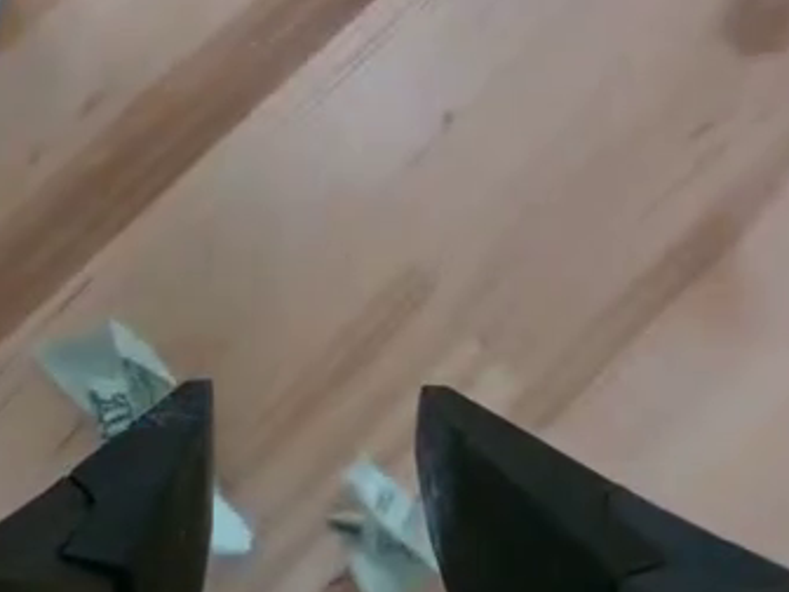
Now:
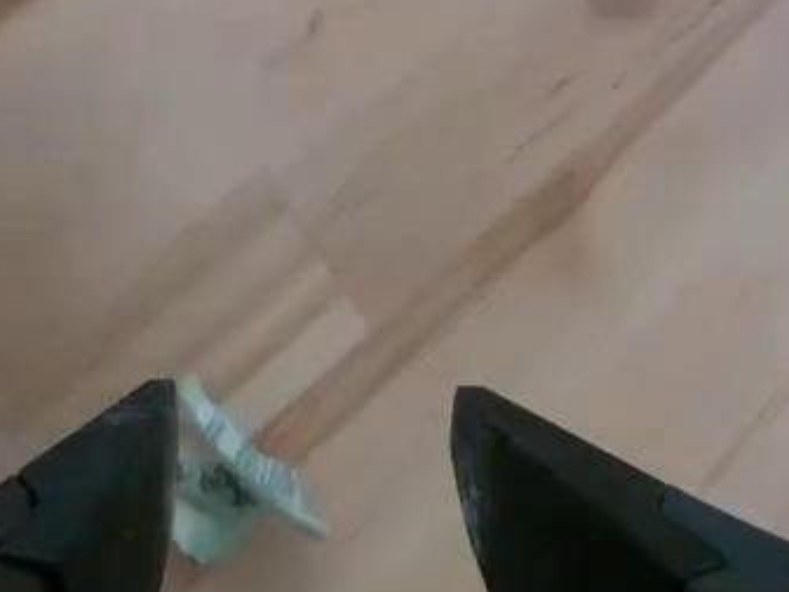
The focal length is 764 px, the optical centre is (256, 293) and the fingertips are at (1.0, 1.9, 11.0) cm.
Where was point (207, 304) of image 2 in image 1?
[374, 379]
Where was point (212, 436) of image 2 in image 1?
[384, 504]
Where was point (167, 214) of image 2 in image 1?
[334, 309]
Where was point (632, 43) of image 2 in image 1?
[783, 70]
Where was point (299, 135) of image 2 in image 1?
[443, 221]
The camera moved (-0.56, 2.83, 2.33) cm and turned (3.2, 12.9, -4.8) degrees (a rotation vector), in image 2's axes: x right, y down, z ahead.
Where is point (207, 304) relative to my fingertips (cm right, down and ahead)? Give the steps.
In image 1: (374, 379)
Lens distortion: small
Without the rotation = (374, 379) rotated by (-3.2, -12.9, 4.8) degrees = (192, 424)
Disparity in y = 424 - 304 = 120 px
Pixels from centre = 424 - 293 = 131 px
Depth = (focal length * move down - pixels from centre * move ahead) / disparity = (764 * 2.83 - 131 * 2.33) / 120 = (2162.12 - 305.23) / 120 = 1856.89 / 120 = 15.5 cm
Right of the camera = (x - centre x) * depth / focal length = (207 - 256) * 15.5 / 764 = -1.0 cm
Down from the camera = (y - centre y) * depth / focal length = (304 - 293) * 15.5 / 764 = 0.2 cm
Offset = (right, down, depth) - fingertips = (-1.0, 0.2, 15.5) - (1.0, 1.9, 11.0) = (-2.0, -1.7, 4.5) cm
Between the fingers? no
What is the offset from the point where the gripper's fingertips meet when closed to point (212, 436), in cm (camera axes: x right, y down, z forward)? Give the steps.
In image 1: (384, 504)
Lens distortion: small
Without the rotation = (384, 504) rotated by (-3.2, -12.9, 4.8) degrees = (192, 551)
Disparity in y = 551 - 436 = 115 px
Pixels from centre = 551 - 293 = 258 px
Depth = (focal length * move down - pixels from centre * move ahead) / disparity = (764 * 2.83 - 258 * 2.33) / 115 = (2162.12 - 601.14) / 115 = 1560.98 / 115 = 13.6 cm
Right of the camera = (x - centre x) * depth / focal length = (212 - 256) * 13.6 / 764 = -0.8 cm
Down from the camera = (y - centre y) * depth / focal length = (436 - 293) * 13.6 / 764 = 2.5 cm
Offset = (right, down, depth) - fingertips = (-0.8, 2.5, 13.6) - (1.0, 1.9, 11.0) = (-1.8, 0.6, 2.6) cm
Between the fingers? no
